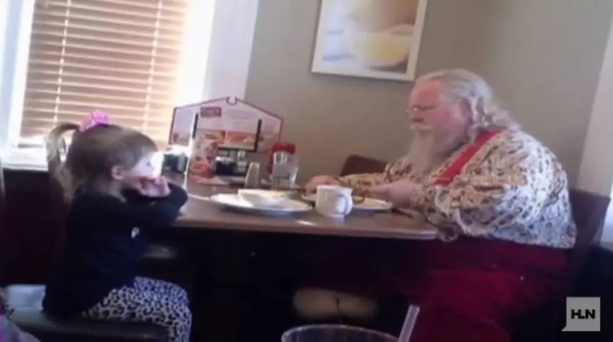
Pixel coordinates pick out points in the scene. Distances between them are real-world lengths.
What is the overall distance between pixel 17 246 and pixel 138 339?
105cm

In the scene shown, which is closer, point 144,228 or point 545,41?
point 144,228

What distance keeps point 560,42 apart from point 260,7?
1127 mm

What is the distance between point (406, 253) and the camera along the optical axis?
8.80 feet

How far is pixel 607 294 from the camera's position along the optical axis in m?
2.86

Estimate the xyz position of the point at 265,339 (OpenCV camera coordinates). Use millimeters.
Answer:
(-148, 604, 3070)

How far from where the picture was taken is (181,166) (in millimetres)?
2854

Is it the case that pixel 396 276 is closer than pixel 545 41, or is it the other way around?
pixel 396 276

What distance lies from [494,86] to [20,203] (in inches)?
70.2

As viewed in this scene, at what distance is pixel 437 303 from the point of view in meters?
2.53

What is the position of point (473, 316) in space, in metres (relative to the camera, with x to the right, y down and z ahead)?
(0.48, 0.42, 2.49)

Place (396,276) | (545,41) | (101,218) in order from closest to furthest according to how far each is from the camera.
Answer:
(101,218) < (396,276) < (545,41)

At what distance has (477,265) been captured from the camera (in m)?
2.56

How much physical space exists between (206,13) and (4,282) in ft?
3.79

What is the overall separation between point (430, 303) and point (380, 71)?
1006mm

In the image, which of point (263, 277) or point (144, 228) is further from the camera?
point (263, 277)

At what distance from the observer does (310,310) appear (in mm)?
2713

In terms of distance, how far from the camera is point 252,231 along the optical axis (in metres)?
2.22

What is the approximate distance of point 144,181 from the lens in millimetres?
2172

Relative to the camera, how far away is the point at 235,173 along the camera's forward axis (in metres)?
2.88

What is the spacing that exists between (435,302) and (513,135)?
574mm

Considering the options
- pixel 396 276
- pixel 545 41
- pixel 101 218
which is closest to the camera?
pixel 101 218

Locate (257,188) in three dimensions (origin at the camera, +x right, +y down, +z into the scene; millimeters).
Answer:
(-158, 56, 2777)
